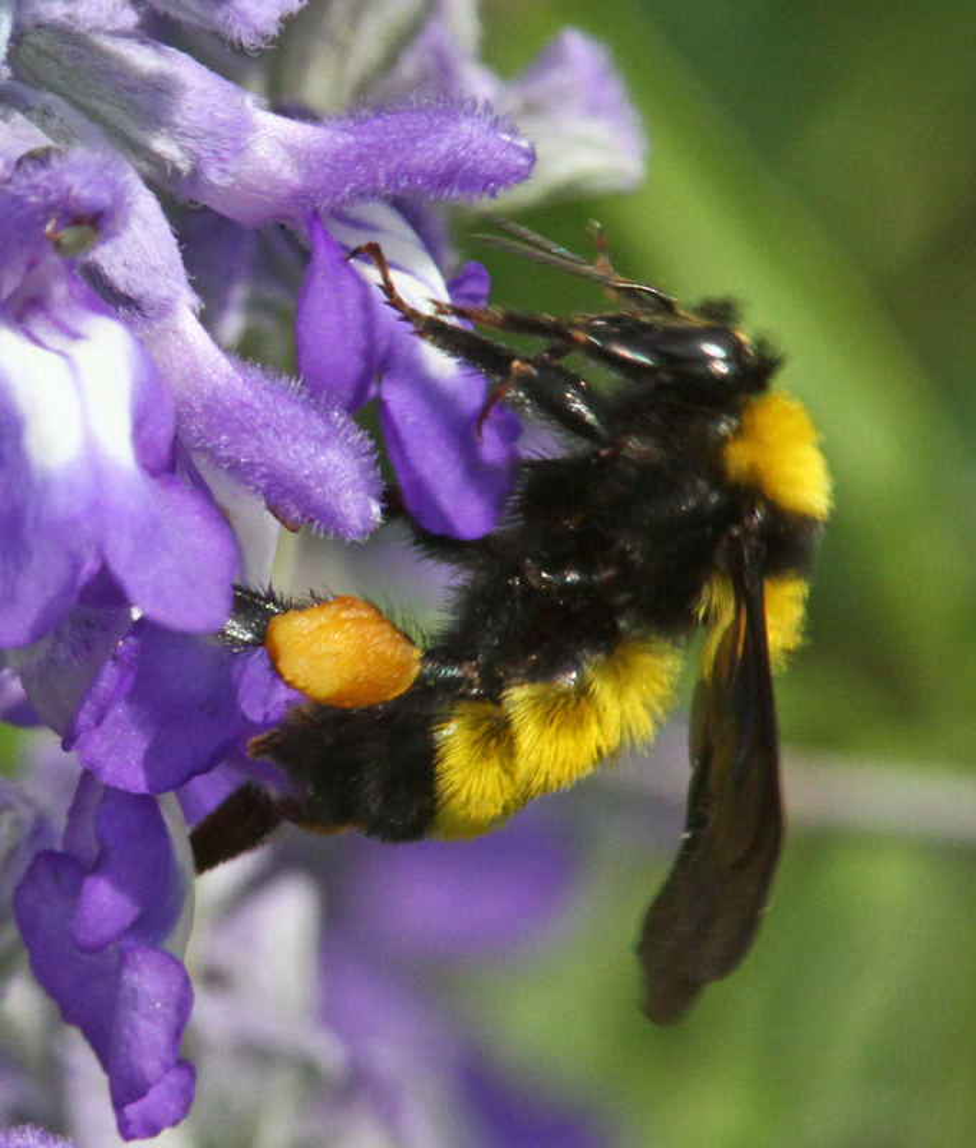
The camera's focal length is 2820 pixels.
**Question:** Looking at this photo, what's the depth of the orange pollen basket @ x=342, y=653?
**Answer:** 8.1 cm from the camera.

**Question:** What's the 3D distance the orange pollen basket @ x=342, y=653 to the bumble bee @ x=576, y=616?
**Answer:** roughly 0.9 cm

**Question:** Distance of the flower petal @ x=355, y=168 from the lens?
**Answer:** Estimated at 8.0 cm.

